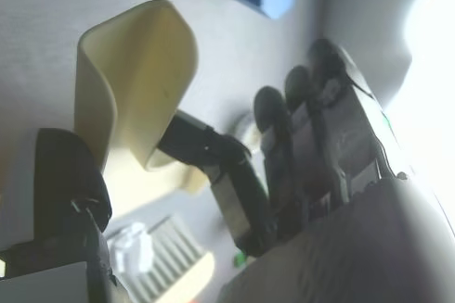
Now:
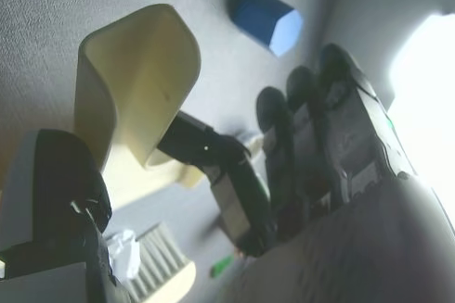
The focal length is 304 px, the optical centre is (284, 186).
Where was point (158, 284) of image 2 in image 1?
[176, 276]
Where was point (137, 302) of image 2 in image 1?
[156, 295]
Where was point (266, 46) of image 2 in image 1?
[258, 8]
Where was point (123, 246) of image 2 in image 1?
[132, 239]
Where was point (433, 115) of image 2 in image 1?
out of view
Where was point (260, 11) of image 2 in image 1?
out of view
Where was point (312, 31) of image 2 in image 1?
out of view
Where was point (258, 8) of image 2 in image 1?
out of view
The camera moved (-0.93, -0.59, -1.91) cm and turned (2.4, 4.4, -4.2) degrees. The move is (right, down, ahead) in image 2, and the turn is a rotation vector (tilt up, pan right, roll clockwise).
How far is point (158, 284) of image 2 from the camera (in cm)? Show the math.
Same point in image 1: (176, 276)
Lens distortion: small
With the camera's turn undone = (176, 276) rotated by (-2.4, -4.4, 4.2) degrees = (140, 284)
Disparity in x = 140 - 158 = -18 px
Pixels from centre = 140 - 284 = -144 px
Depth = (focal length · move right - pixels from centre · move ahead) / disparity = (304 · (-0.93) - (-144) · (-1.91)) / (-18) = (-282.72 - 275.04) / (-18) = -557.76 / (-18) = 31.0 cm
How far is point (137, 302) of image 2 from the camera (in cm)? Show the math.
Same point in image 1: (156, 295)
Lens distortion: small
With the camera's turn undone = (156, 295) rotated by (-2.4, -4.4, 4.2) degrees = (117, 303)
Disparity in x = 117 - 137 = -20 px
Pixels from centre = 117 - 284 = -167 px
Depth = (focal length · move right - pixels from centre · move ahead) / disparity = (304 · (-0.93) - (-167) · (-1.91)) / (-20) = (-282.72 - 318.97) / (-20) = -601.69 / (-20) = 30.1 cm
